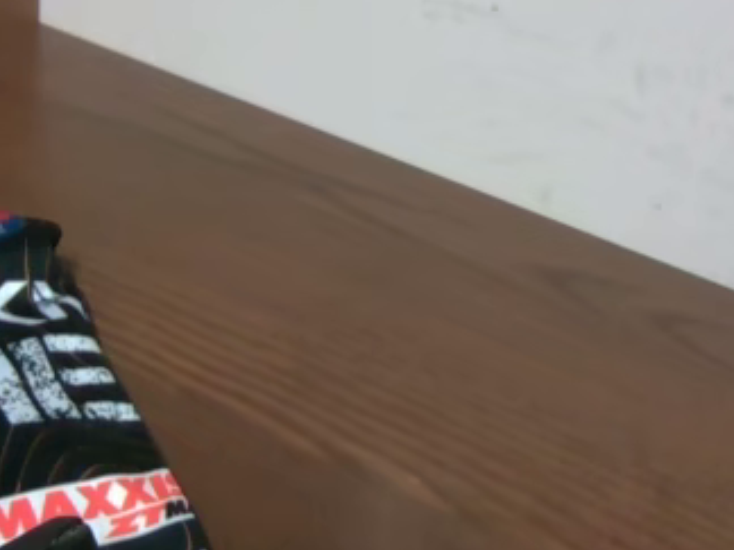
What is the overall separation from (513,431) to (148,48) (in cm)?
50.6

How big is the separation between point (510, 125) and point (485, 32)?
0.245 feet

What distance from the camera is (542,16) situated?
1.804 ft

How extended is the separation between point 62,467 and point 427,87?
0.43 m

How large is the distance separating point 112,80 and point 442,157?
0.934 ft

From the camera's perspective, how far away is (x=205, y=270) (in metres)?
0.44

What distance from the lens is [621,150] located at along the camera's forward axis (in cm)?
56.5

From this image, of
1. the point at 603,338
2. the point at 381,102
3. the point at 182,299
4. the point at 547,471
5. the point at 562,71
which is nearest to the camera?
the point at 547,471

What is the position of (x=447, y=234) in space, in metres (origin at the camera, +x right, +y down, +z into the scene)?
(0.061, -0.030, 0.545)

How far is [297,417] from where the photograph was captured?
0.35m

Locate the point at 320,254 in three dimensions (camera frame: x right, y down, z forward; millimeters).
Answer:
(-28, -13, 481)

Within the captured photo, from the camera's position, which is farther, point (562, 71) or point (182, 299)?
point (562, 71)

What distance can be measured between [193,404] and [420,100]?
1.174 feet

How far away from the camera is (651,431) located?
0.40 m

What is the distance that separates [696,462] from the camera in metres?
0.38

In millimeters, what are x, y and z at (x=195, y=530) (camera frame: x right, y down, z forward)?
(-60, 92, 269)

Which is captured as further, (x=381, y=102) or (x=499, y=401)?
(x=381, y=102)

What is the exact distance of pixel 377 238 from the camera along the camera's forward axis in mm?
516

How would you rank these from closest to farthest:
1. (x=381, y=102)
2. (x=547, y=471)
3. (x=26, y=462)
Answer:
(x=26, y=462), (x=547, y=471), (x=381, y=102)

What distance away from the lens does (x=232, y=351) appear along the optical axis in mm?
383

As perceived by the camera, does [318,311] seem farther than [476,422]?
Yes

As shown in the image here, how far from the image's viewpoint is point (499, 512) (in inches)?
12.86

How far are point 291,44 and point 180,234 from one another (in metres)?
0.25
